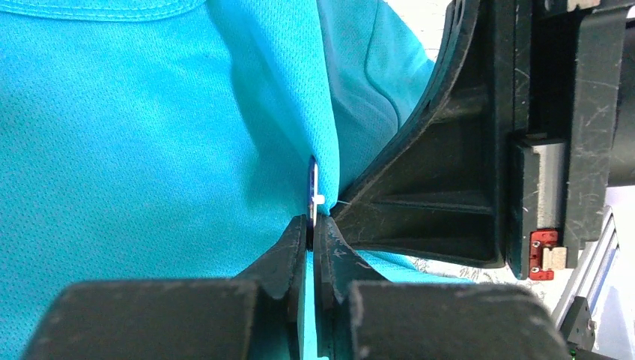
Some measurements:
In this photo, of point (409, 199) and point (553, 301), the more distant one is point (553, 301).
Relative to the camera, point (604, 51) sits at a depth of 0.08 m.
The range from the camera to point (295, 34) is 0.13 m.
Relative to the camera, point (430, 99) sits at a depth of 0.12 m.
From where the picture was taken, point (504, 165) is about 0.11 m away.
